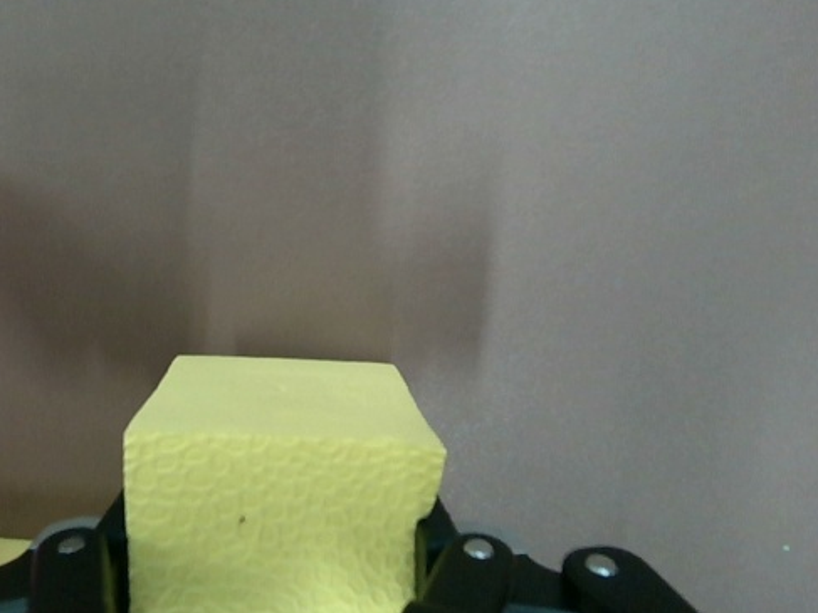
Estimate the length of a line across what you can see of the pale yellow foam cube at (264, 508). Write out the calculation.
True size ≈ 5.7 cm
Edges: (126, 508), (429, 508)
Size in pixels = 429 − 126 = 303 px
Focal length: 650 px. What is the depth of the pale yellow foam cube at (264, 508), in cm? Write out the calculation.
Distance = focal length × true size ÷ size in pixels = 650 × 5.7 ÷ 303 = 12.2 cm
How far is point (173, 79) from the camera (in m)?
0.177
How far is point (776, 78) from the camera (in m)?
0.170
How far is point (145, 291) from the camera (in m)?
0.186
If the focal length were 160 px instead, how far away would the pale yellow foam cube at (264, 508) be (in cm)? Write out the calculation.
Distance = focal length × true size ÷ size in pixels = 160 × 5.7 ÷ 303 = 3.0 cm
